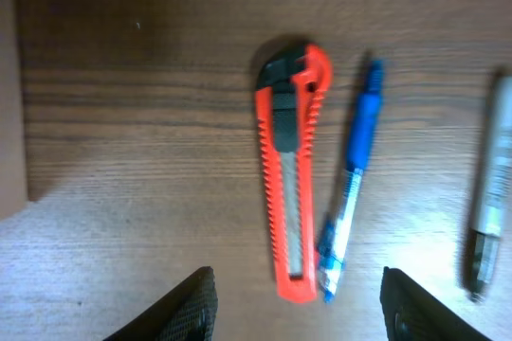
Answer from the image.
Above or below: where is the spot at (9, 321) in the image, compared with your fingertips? In the image, the spot at (9, 321) is below the fingertips.
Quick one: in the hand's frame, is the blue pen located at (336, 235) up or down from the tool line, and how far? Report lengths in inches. The up/down move of the end effector in its own frame that lines it up with the blue pen located at (336, 235) is 1.6 in down.
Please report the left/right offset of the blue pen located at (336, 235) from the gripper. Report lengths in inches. 0.8 in right, more or less.
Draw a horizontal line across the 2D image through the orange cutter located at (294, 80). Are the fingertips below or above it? In the 2D image, the fingertips are below the orange cutter located at (294, 80).
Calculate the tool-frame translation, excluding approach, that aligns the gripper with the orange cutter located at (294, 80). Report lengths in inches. The in-plane displacement from the gripper axis to the orange cutter located at (294, 80) amounts to 0.1 in left and 1.9 in up.
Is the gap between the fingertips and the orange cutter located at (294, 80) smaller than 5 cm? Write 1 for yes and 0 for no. 0
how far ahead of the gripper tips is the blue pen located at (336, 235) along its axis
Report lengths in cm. The blue pen located at (336, 235) is 7.9 cm ahead.
